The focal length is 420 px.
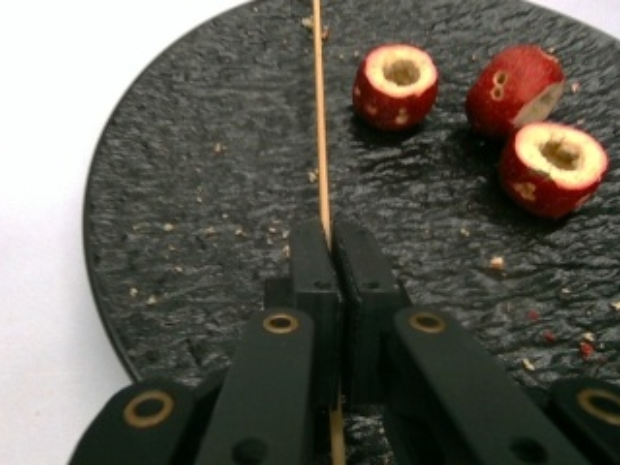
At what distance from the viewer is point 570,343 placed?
0.117m

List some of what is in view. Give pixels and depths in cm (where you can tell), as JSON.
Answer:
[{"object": "plate", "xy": [185, 221], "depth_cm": 12.5}, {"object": "thin wooden skewer", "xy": [318, 117]}]

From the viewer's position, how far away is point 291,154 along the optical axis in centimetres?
14.8

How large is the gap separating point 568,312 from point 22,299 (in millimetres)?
163

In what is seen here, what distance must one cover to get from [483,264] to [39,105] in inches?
7.16

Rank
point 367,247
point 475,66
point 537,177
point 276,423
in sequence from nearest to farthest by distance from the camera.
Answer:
point 276,423, point 367,247, point 537,177, point 475,66

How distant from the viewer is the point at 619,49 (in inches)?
6.71

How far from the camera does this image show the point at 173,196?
0.421 ft

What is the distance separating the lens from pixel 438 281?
0.128 m

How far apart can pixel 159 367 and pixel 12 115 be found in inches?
5.41

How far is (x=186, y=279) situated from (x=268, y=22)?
0.383 ft

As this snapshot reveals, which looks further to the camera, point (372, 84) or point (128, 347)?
point (372, 84)

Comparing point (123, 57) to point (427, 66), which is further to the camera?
point (123, 57)

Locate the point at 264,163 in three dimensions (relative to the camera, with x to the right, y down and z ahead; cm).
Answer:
(-1.6, -2.4, 14.4)

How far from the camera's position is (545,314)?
12.3 cm

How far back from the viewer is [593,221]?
0.140 meters

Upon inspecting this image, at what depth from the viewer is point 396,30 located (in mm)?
180

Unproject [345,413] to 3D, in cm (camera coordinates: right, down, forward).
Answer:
(0.7, 3.6, 8.5)
